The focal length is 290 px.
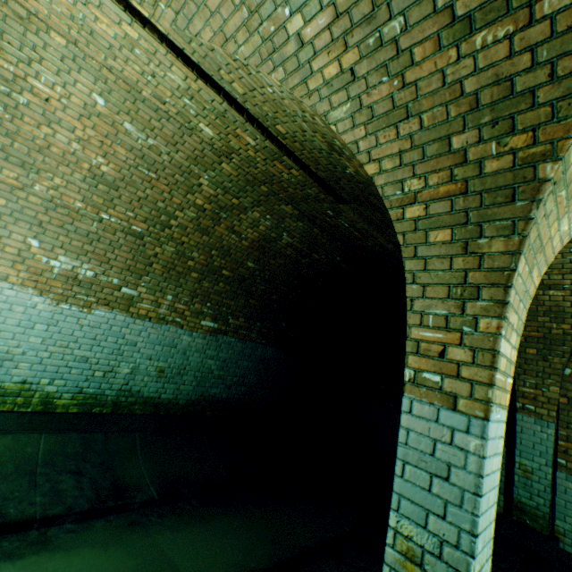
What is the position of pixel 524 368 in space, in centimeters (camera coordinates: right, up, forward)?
(404, -140, 485)

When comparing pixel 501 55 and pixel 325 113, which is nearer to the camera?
pixel 501 55

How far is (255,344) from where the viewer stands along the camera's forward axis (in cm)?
670

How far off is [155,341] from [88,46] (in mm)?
4128

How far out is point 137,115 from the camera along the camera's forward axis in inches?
142

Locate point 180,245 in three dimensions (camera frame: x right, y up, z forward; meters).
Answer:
(-1.91, 0.73, 5.15)

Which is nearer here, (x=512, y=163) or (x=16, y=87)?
(x=512, y=163)

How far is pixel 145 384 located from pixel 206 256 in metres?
2.54

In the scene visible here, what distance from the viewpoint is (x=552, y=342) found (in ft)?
15.1

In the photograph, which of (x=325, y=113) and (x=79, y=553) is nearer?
(x=325, y=113)

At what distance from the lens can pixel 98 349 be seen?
4.58 meters

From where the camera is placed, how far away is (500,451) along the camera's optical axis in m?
1.74

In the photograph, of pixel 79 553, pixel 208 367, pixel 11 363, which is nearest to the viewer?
pixel 79 553

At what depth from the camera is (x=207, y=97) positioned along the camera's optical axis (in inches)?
120

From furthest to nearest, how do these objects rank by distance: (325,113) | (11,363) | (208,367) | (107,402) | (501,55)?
(208,367) > (107,402) > (11,363) > (325,113) > (501,55)

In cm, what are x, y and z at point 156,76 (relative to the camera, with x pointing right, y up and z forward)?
(-133, 216, 294)

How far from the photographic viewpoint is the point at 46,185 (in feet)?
12.7

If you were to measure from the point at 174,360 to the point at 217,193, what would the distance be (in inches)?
125

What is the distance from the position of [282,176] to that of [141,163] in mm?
2042

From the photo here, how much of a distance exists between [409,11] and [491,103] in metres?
0.72

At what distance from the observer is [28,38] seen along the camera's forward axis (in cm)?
288

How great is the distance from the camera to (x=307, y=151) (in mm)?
3582

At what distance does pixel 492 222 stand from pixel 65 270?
516 cm
